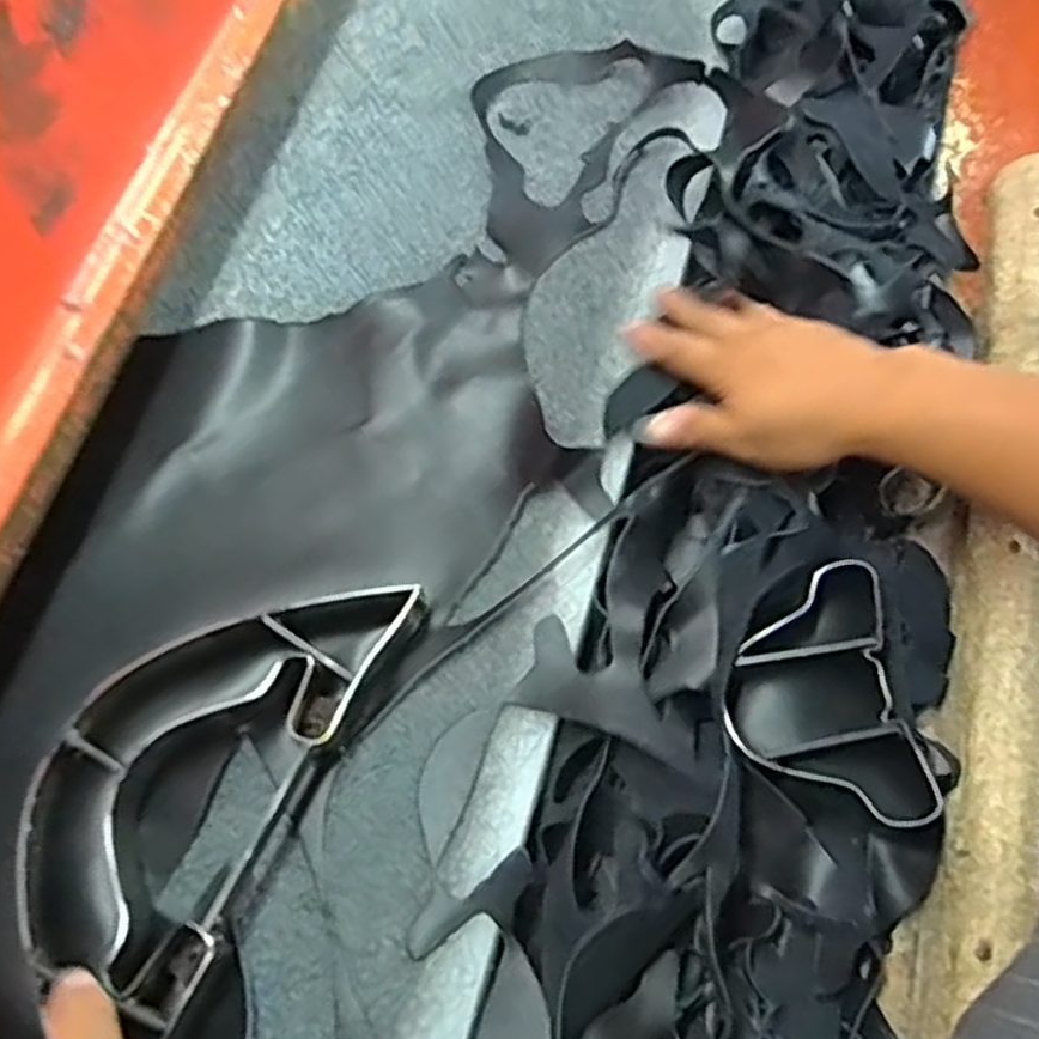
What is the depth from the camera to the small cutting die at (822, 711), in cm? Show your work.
Opposite edges: (869, 563), (871, 816)
Actual size across the line of sight ~ 12.7 cm
Apparent size = sqrt((871 - 869)**2 + (816 - 563)**2) = 253 px
Focal length ~ 930 px
Depth = focal length * actual size / apparent size = 930 * 12.7 / 253 = 46.7 cm
